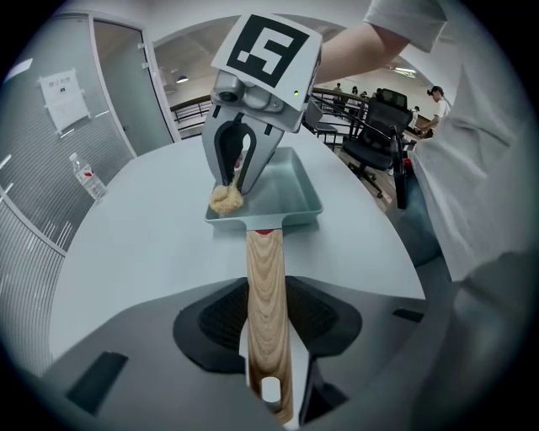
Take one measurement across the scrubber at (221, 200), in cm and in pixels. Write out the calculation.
Actual span ≈ 4.3 cm
Endpoints: (210, 207), (239, 191)
Span in the image = √((239 - 210)² + (207 - 191)²) = 33 px
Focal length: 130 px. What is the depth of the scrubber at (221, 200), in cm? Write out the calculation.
Depth = focal length × actual span / span in the image = 130 × 4.3 / 33 = 16.9 cm
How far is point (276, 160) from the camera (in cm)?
27.5
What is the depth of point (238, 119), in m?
0.117
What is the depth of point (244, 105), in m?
0.100
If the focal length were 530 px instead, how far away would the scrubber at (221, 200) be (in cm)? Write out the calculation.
Depth = focal length × actual span / span in the image = 530 × 4.3 / 33 = 69.1 cm
